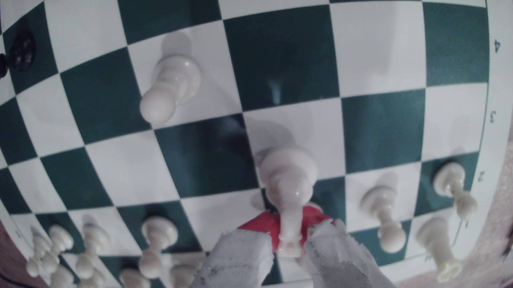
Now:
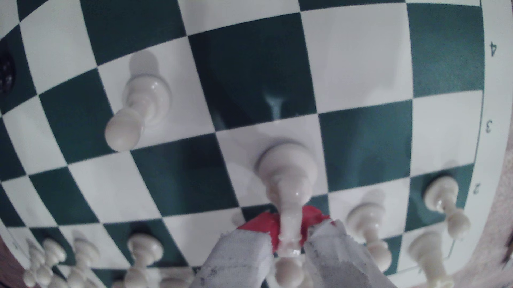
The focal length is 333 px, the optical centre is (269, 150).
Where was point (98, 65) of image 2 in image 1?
[128, 44]
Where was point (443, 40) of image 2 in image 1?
[453, 35]
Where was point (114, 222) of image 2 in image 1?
[129, 204]
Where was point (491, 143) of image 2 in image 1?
[494, 133]
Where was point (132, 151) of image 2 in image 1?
[156, 130]
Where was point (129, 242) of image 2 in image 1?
[143, 226]
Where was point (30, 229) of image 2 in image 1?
[36, 215]
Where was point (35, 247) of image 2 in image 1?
[40, 235]
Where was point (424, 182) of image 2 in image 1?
[434, 168]
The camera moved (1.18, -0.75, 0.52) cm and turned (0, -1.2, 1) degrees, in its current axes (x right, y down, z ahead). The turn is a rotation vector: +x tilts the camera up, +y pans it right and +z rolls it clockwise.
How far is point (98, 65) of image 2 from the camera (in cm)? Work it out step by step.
In image 1: (128, 44)
Lens distortion: too large to triangulate
Depth by eye ≈ 10.2 cm
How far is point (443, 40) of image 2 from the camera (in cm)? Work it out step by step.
In image 1: (453, 35)
Lens distortion: too large to triangulate
Depth by eye ≈ 9.9 cm
